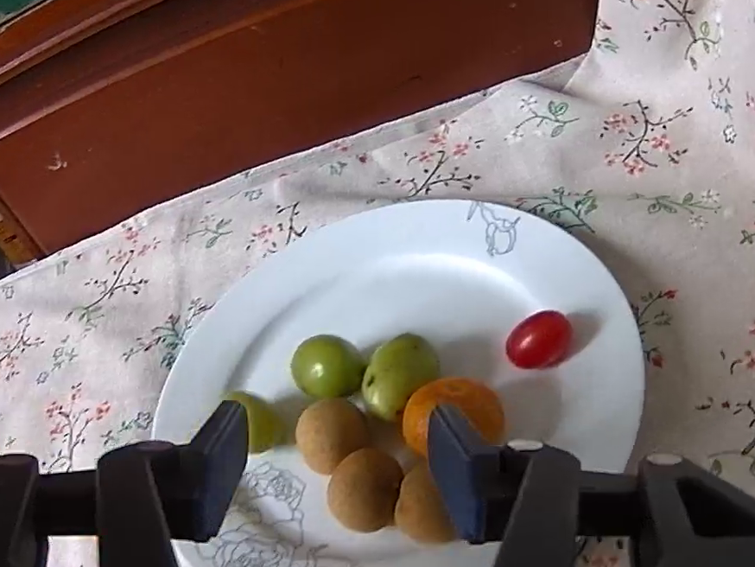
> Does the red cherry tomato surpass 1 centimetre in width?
Yep.
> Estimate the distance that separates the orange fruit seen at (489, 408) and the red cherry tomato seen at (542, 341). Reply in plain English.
approx 3.9 centimetres
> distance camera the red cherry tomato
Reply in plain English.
The red cherry tomato sits about 23.1 centimetres away.
